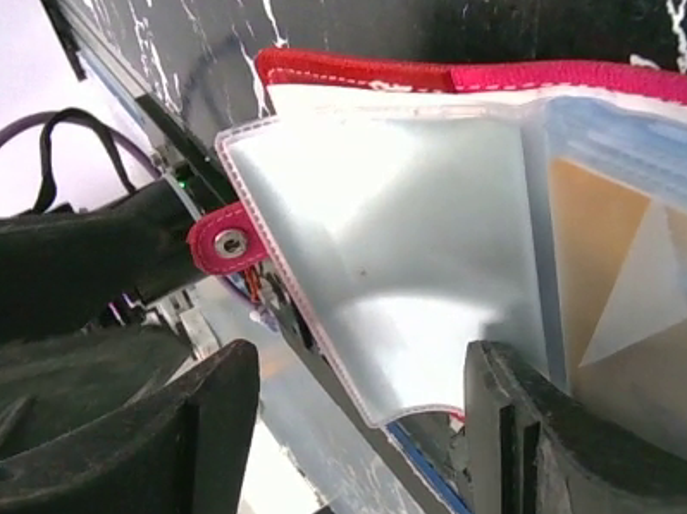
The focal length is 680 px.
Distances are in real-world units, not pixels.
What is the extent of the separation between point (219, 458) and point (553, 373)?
0.204 ft

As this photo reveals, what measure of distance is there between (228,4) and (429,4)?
4.46 inches

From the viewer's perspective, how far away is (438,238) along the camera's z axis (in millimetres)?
129

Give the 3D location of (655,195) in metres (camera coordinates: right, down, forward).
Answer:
(0.038, -0.008, 0.080)

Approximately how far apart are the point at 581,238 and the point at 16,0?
59.3 centimetres

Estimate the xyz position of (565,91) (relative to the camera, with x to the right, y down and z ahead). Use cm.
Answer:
(3.3, -2.4, 9.7)

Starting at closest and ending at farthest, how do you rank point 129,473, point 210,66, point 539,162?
point 129,473 < point 539,162 < point 210,66

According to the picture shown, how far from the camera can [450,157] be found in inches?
4.55

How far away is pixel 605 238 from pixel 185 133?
331 mm

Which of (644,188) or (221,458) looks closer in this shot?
(644,188)

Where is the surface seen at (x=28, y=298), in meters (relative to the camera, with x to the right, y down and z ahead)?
(-0.090, 0.012, 0.200)

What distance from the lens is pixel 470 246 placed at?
126 mm

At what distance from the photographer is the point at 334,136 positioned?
0.126 metres

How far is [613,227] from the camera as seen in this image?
0.290 feet

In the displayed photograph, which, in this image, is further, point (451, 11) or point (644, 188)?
point (451, 11)

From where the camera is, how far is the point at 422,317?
0.487ft

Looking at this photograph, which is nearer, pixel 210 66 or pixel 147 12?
pixel 210 66

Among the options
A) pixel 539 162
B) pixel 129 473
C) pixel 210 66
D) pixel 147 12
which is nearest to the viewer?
pixel 129 473

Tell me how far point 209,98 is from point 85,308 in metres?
0.124

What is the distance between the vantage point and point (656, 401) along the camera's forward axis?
0.097 meters

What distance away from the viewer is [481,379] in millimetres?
118

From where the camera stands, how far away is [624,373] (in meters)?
0.101

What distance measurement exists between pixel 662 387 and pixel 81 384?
12.3cm
